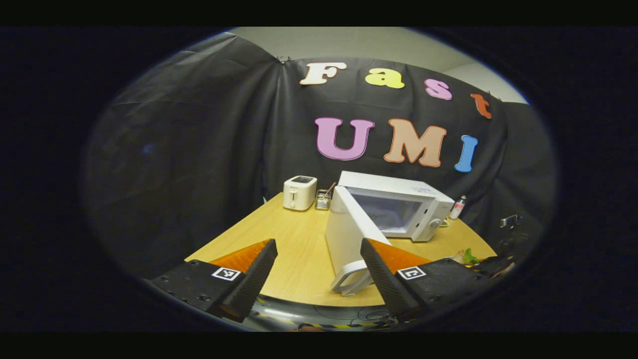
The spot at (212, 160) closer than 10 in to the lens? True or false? False.
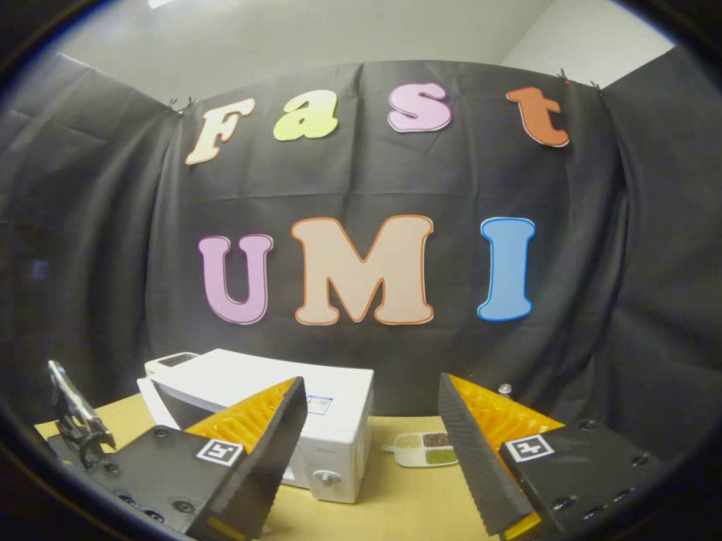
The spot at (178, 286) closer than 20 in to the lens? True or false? False.
